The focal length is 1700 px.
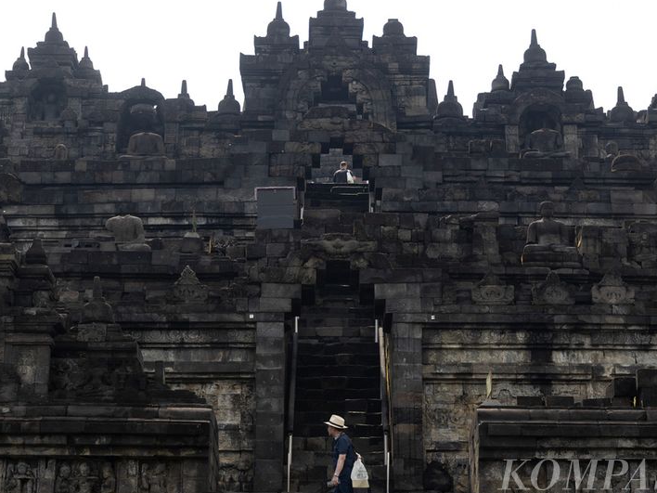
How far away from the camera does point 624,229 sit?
3876 centimetres

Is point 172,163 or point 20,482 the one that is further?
point 172,163

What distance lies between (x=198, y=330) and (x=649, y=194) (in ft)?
50.3

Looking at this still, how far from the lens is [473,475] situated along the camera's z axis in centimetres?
2743

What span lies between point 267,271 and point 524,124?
2239 cm

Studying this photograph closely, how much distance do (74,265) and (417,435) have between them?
29.3 feet

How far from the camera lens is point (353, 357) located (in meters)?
35.8

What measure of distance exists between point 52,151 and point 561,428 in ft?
102

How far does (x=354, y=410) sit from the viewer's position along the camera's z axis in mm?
33803

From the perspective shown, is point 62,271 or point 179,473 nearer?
point 179,473

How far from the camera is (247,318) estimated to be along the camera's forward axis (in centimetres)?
3404

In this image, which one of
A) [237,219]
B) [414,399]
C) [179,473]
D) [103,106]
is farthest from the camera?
[103,106]

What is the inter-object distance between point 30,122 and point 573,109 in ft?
60.7

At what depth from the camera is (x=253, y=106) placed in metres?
56.1

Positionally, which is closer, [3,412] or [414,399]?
[3,412]

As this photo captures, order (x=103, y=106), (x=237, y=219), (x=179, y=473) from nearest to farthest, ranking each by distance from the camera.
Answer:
1. (x=179, y=473)
2. (x=237, y=219)
3. (x=103, y=106)

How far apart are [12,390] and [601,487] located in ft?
31.6

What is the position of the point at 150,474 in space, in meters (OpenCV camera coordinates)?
(-2.80, 3.60, 26.91)

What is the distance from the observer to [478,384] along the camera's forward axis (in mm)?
33400

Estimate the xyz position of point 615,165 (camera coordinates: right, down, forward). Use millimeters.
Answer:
(7687, -2161, 45550)

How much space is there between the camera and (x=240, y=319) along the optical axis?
3404cm

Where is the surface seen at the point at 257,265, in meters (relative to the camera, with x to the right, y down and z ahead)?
(-1.43, 0.39, 34.40)

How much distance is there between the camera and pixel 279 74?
58479 millimetres
